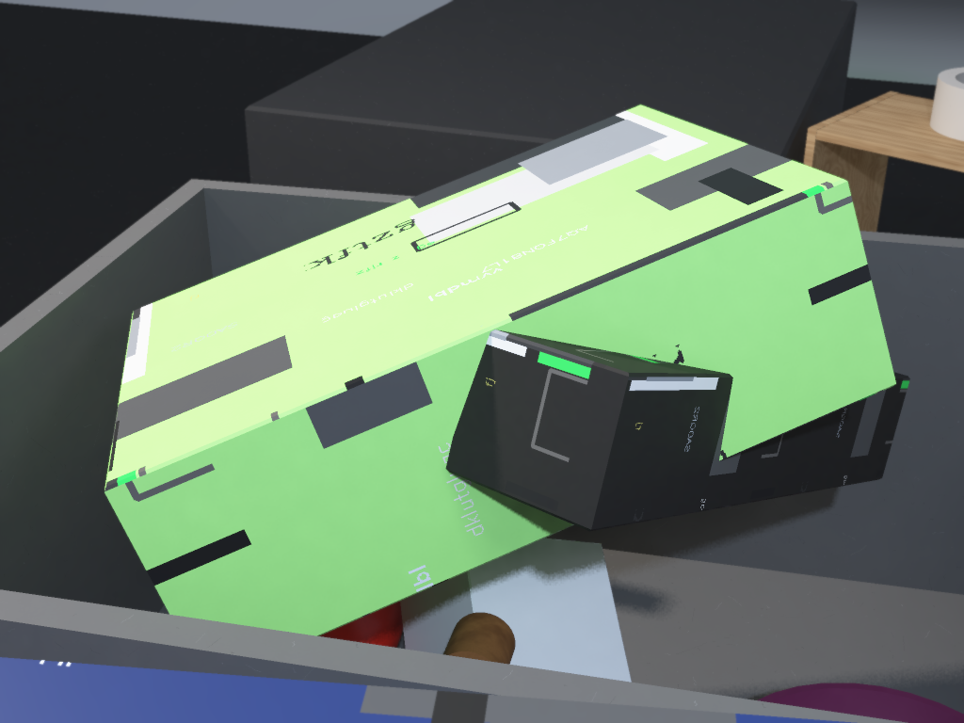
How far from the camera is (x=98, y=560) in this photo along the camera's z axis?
491 millimetres

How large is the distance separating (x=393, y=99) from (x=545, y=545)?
974 millimetres

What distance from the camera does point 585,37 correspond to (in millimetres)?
1630

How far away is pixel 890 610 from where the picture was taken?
0.555 meters

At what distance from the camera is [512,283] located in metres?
0.333

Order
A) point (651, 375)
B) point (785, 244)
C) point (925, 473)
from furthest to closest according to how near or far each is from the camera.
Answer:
point (925, 473) > point (785, 244) > point (651, 375)

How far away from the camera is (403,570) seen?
0.326 metres

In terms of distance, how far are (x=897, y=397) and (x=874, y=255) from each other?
0.087 m

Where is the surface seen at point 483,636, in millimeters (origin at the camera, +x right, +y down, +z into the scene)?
(0, 88, 396)

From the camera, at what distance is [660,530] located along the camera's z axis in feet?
1.916

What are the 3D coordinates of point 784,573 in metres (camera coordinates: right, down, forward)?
(0.141, 0.099, 0.579)

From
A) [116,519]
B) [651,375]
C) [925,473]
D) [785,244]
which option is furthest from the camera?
[925,473]

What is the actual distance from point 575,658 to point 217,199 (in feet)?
0.856

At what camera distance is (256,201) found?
1.808ft

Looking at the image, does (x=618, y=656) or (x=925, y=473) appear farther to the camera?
(x=925, y=473)

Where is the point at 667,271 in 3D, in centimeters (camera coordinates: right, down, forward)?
(4.7, -2.3, 31.6)

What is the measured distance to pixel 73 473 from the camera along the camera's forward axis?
465mm

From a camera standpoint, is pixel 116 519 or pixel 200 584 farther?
pixel 116 519

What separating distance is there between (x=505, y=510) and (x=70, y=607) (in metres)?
0.110

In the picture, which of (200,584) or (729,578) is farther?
(729,578)

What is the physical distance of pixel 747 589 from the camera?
22.36 inches

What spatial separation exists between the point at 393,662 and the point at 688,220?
139 mm

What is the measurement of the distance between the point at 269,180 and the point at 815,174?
1.091 m
